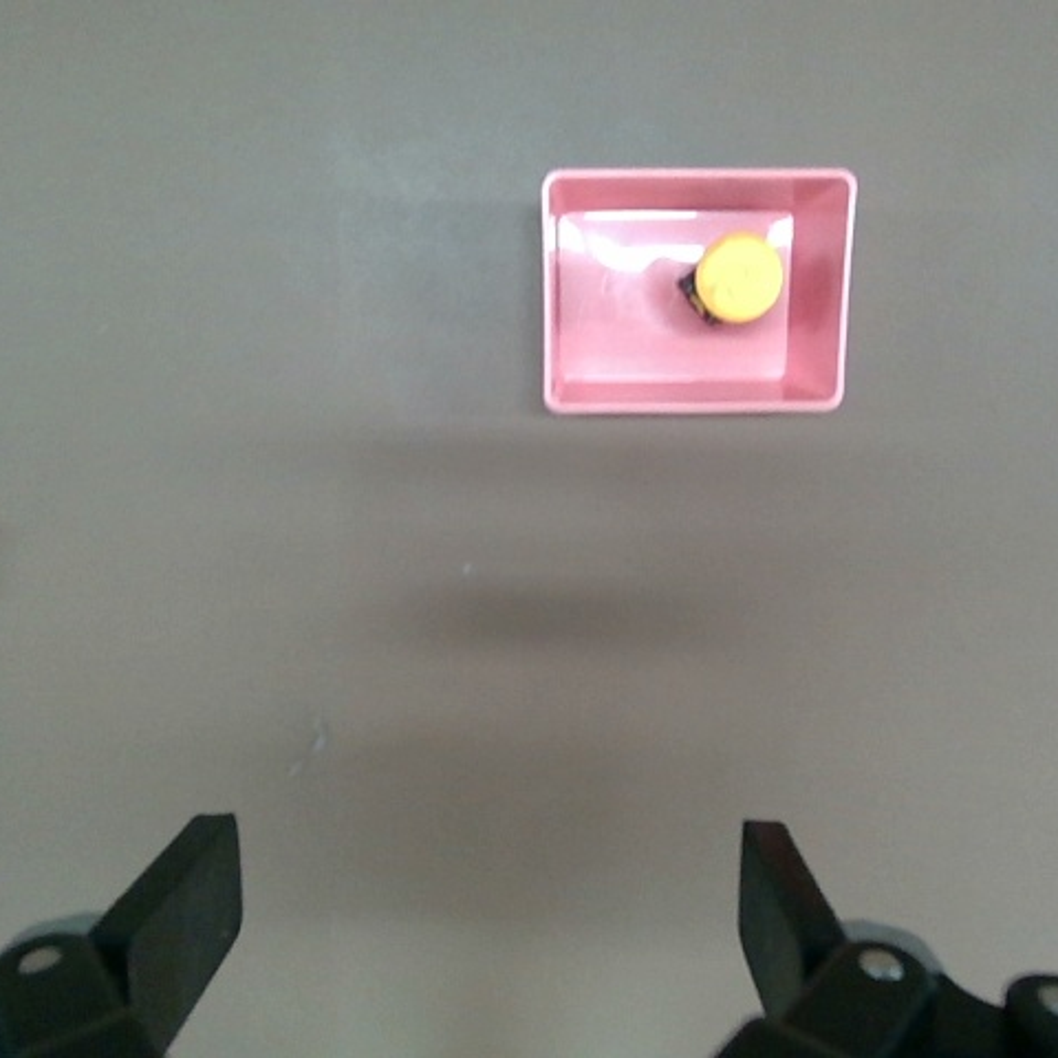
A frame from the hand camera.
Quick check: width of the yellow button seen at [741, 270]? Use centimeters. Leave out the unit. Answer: 4.0
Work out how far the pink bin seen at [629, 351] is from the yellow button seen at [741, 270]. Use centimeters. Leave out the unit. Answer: 9.9
